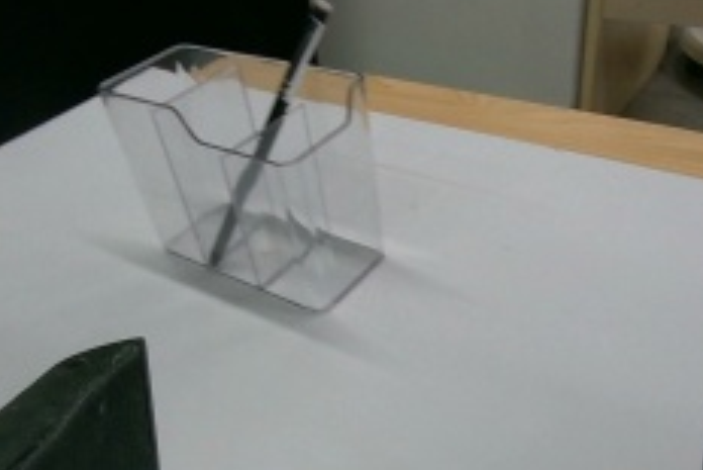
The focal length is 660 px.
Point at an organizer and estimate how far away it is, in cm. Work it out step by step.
Pixel: (219, 95)
Edges: (230, 54), (252, 283)
Span in pixels = √((252 - 230)² + (283 - 54)²) = 230 px
Real span ≈ 11.9 cm
Depth = focal length · real span / span in pixels = 660 · 11.9 / 230 = 34.1 cm
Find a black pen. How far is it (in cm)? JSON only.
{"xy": [322, 7], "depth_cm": 29.4}
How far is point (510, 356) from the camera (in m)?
0.297
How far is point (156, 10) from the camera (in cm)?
118.6
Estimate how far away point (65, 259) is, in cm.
39.8
